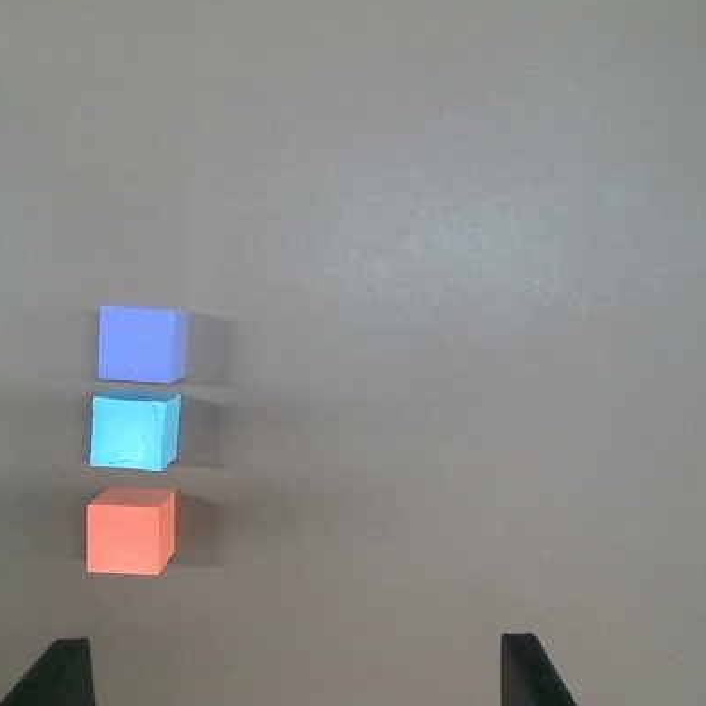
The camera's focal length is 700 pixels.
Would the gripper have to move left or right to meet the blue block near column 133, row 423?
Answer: left
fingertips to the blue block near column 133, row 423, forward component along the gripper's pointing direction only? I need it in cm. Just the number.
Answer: 41.3
